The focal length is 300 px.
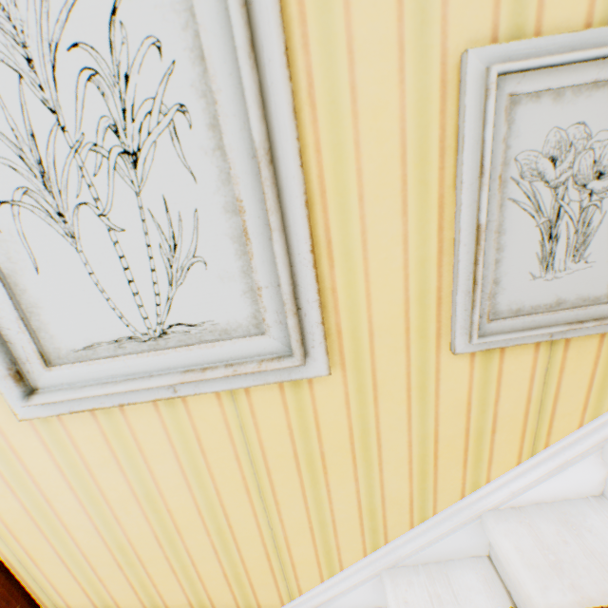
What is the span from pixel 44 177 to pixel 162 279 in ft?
0.88

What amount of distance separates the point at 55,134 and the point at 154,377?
0.49 m

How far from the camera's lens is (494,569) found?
39.8 inches

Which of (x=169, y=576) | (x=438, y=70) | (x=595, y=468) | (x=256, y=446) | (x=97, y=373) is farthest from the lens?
(x=169, y=576)

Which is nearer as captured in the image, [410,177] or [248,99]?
[248,99]

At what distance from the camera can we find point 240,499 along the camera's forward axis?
0.91 meters

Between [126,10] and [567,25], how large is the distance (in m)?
0.73

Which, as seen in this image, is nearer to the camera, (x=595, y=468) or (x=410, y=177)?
(x=410, y=177)

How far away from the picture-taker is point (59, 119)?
52cm

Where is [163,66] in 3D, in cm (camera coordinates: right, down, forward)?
(-23, -39, 50)

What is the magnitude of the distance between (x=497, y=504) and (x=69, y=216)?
54.2 inches

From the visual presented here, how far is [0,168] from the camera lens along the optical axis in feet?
1.79

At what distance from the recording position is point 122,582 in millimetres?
1036

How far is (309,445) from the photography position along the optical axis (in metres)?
0.84

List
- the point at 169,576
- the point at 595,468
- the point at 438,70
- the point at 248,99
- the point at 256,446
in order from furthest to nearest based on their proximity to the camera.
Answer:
1. the point at 169,576
2. the point at 595,468
3. the point at 256,446
4. the point at 438,70
5. the point at 248,99

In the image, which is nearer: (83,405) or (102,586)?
(83,405)

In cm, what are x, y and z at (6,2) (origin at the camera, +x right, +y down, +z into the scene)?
(-45, -46, 46)

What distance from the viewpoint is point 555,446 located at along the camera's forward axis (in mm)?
881

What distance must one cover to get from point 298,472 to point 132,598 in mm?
830

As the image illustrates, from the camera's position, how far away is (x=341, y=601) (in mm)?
1120

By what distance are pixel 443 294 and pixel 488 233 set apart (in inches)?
6.1

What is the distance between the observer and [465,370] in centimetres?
77

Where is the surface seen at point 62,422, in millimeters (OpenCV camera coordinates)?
(-621, 304, 780)
